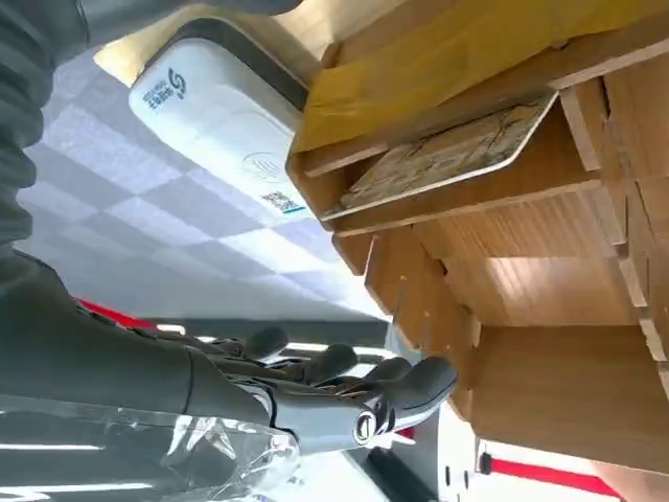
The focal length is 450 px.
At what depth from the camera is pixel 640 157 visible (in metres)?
0.131

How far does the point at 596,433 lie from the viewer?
0.641 ft

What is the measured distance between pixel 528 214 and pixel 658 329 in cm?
5.7

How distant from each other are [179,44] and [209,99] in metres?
0.026

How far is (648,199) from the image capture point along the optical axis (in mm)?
148

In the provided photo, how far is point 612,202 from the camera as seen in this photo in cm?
12.1

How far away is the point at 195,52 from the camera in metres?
0.192

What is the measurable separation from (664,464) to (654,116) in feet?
0.456

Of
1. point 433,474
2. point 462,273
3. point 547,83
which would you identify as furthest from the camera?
point 433,474

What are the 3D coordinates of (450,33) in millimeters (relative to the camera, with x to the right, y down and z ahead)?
(36, -68, 142)

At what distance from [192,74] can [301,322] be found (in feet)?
12.052

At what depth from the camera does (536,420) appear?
21.5 cm

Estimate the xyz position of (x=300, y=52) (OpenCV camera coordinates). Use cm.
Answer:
(-1.6, -9.1, 20.8)

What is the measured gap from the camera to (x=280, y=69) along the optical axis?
8.28 inches

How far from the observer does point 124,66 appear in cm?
24.6

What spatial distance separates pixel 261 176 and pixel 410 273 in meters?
0.102

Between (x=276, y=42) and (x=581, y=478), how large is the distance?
5.012 feet

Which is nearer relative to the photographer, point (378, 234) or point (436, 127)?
point (436, 127)

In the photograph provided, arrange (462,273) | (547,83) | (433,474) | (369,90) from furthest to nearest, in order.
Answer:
(433,474), (462,273), (369,90), (547,83)

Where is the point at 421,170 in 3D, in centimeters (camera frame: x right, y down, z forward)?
(2.1, -1.9, 11.0)

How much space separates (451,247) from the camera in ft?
0.714

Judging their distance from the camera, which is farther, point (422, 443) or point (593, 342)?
point (422, 443)

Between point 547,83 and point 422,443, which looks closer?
point 547,83
